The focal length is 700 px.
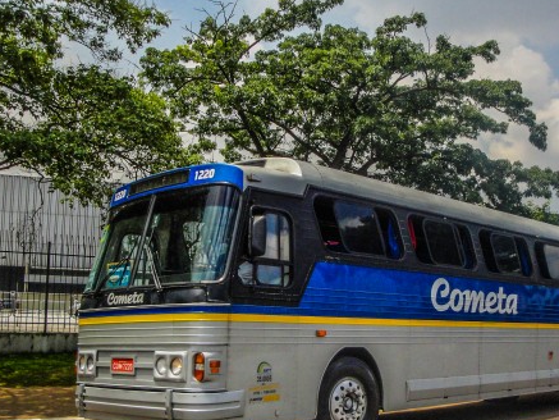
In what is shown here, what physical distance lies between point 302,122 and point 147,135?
6.95 meters

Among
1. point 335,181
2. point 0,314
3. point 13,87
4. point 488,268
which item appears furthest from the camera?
point 0,314

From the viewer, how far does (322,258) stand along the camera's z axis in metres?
8.44

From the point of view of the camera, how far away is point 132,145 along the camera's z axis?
14.3 m

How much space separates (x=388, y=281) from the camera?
9285mm

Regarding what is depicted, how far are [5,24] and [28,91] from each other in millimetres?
1412

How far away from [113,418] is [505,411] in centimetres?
786

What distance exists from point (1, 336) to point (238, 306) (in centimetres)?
1100

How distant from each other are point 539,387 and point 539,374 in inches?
8.8

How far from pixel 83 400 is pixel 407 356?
4.24 m

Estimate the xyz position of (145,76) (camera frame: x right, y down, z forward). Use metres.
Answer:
(-3.90, -3.89, 20.80)

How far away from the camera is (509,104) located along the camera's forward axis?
20642 mm

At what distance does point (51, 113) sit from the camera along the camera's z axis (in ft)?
48.0

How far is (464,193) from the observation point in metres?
19.9

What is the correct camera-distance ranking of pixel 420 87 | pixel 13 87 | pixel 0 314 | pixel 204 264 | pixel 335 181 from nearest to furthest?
pixel 204 264
pixel 335 181
pixel 13 87
pixel 0 314
pixel 420 87

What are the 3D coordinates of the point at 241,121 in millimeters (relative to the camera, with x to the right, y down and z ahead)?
(-1112, -2592, 20658)

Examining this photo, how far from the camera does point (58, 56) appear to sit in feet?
46.0

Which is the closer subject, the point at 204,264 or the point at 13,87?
the point at 204,264

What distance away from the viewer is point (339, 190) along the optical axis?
29.4ft

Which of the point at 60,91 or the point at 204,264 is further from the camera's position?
the point at 60,91

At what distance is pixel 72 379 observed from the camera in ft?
48.7

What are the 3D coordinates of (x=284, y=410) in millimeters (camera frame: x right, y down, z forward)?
(56, 2225, 7672)
